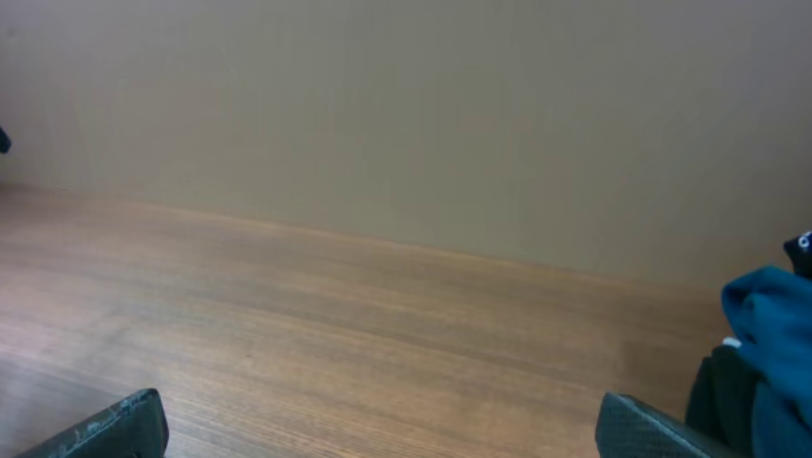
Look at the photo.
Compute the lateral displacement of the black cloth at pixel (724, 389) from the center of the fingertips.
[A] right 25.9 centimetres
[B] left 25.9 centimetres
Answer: A
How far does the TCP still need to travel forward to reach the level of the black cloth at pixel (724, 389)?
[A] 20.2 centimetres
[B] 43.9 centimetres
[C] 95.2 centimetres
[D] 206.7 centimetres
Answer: A
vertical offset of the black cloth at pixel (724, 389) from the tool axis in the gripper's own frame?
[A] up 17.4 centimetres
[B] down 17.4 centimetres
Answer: B
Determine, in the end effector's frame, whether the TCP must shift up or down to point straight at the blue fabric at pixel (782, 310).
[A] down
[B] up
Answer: A
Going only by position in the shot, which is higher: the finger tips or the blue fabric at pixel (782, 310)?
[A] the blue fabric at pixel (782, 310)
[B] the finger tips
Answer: A
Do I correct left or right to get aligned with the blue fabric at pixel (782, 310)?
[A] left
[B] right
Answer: B
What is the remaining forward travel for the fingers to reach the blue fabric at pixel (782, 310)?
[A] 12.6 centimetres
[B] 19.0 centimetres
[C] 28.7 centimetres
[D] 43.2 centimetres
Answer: B
